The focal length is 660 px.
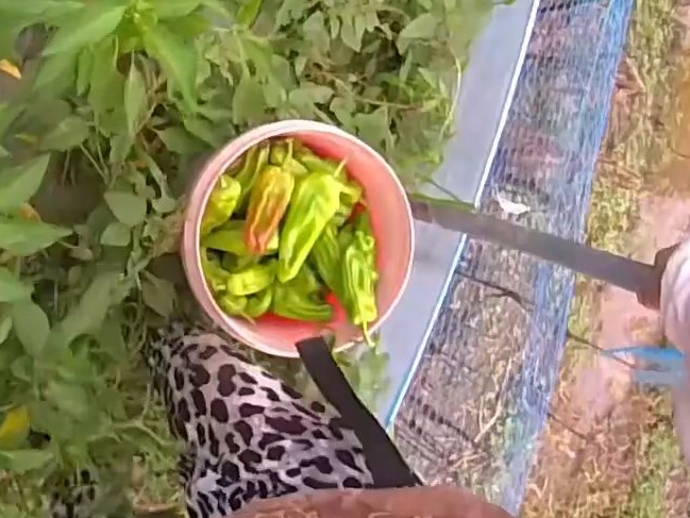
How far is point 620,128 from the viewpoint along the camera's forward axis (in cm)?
190.1

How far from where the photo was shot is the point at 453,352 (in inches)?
68.16

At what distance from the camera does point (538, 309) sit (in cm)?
186.7

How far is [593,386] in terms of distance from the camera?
2386 millimetres

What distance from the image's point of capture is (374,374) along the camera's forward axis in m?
1.049

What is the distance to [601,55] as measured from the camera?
1.766m

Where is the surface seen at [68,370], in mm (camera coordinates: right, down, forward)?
(-261, 107, 578)

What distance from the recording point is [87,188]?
1.004 m

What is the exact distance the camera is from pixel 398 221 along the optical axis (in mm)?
943

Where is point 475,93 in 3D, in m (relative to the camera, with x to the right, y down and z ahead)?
(0.243, -0.292, 1.132)

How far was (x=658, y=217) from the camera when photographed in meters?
2.568
